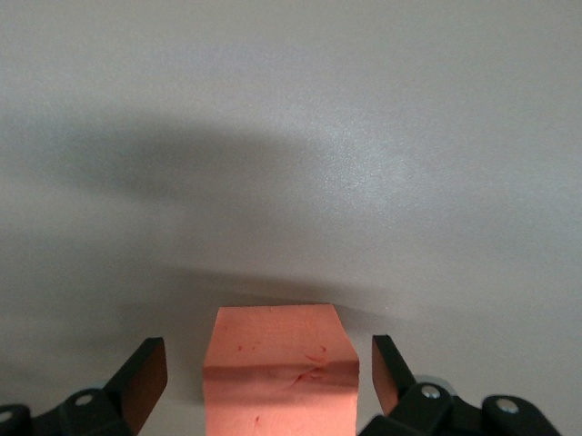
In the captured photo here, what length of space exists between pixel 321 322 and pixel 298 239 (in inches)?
1.73

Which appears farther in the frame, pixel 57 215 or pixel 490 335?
pixel 490 335

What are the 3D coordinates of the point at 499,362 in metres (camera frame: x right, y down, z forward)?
(0.121, 0.084, 0.204)

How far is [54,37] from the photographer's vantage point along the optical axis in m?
0.162

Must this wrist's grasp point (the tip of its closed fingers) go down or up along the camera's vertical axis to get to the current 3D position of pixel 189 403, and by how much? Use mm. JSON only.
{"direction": "down", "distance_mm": 43}

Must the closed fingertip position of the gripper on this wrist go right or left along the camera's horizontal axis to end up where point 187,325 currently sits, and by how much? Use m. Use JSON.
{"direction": "left", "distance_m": 0.046}

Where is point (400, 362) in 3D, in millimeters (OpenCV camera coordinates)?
(39, 52, 127)

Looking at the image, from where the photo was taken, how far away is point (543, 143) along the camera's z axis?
18.6 centimetres

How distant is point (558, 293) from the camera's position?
200 millimetres

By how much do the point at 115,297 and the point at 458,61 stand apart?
0.702 ft

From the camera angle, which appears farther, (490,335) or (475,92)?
(490,335)

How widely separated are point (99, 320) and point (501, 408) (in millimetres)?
182

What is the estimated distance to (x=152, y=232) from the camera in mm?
179

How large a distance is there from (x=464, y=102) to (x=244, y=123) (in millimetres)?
113

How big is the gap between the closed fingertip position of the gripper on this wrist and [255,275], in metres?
0.039

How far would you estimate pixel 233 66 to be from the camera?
6.66 inches

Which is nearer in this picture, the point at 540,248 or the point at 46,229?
the point at 46,229

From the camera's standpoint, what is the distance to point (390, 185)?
7.23 inches

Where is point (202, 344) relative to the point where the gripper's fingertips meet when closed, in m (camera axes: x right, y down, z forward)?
(-0.039, 0.008, 0.026)

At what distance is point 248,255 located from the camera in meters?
0.184

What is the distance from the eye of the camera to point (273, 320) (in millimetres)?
170

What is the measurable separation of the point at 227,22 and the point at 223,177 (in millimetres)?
74

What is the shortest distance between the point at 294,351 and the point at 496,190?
13.7 centimetres

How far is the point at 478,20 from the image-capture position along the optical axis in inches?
6.86

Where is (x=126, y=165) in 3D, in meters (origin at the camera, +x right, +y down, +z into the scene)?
(-0.082, -0.027, 0.173)
